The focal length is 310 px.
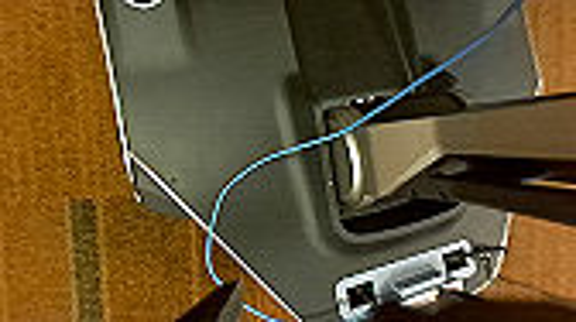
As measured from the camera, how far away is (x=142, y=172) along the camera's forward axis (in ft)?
1.194

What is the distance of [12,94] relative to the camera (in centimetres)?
57.2

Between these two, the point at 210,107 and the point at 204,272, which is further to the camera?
the point at 204,272

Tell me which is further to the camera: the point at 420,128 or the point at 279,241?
the point at 279,241

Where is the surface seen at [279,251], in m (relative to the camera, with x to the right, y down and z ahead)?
(-0.010, 0.110, 0.378)

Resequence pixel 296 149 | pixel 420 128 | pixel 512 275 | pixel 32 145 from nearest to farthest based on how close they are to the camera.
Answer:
pixel 420 128, pixel 296 149, pixel 32 145, pixel 512 275

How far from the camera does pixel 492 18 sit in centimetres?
49.3

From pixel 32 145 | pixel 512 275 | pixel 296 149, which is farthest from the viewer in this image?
pixel 512 275

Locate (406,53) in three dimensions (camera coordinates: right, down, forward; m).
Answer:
(0.179, -0.164, 0.470)

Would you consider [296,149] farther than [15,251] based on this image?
No

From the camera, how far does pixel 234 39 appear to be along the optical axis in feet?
1.284

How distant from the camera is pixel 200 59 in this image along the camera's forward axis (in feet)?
1.249

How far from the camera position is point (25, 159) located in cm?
58.4

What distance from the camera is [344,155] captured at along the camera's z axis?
341 mm

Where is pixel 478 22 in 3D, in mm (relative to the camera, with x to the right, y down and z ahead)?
(298, -218, 486)

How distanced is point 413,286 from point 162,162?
0.354 meters

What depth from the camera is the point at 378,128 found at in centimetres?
29.7

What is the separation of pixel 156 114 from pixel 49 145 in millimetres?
375

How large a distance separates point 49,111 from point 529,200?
28.73 inches

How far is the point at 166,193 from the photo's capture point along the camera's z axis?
0.365 m

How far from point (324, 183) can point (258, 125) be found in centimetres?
10.8

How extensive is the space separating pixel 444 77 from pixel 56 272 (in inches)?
30.38

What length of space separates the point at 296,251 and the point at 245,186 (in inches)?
4.03
